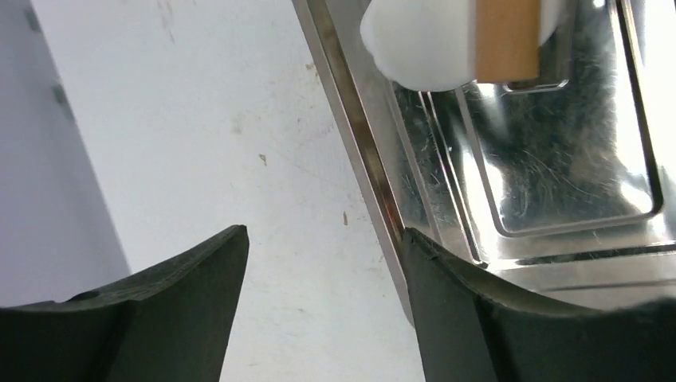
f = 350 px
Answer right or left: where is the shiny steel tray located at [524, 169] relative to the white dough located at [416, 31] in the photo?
Right.
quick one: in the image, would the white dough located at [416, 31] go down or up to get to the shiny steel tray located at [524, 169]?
Down.
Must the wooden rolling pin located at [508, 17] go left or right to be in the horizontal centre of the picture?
Left.
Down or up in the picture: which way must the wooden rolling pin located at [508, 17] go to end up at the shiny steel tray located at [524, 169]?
Down.
